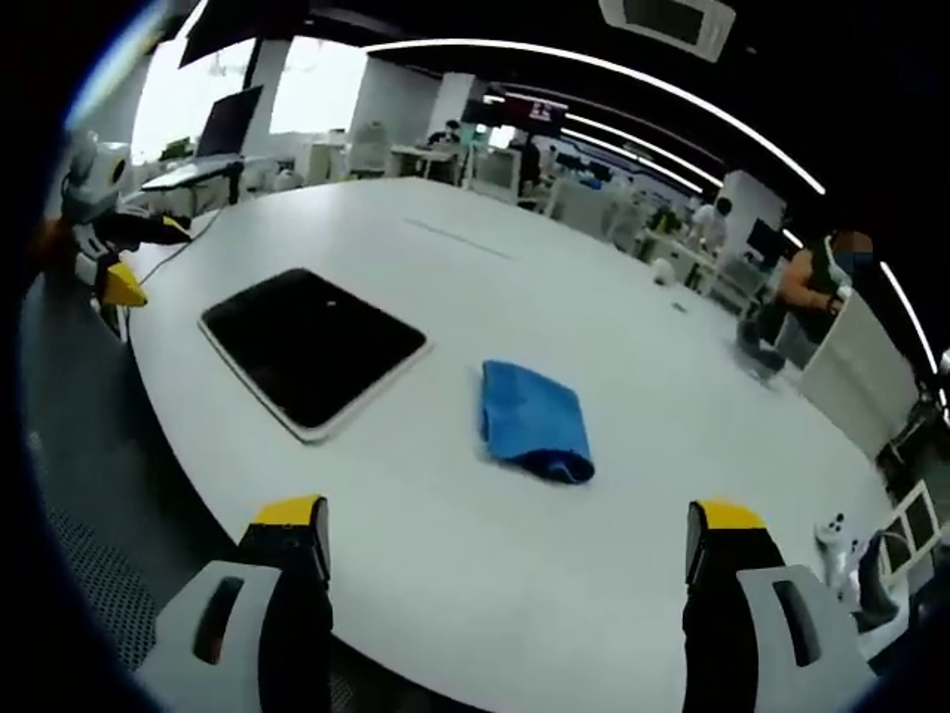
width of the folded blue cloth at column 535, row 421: 9.1 cm
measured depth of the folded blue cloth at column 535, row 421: 23.8 cm
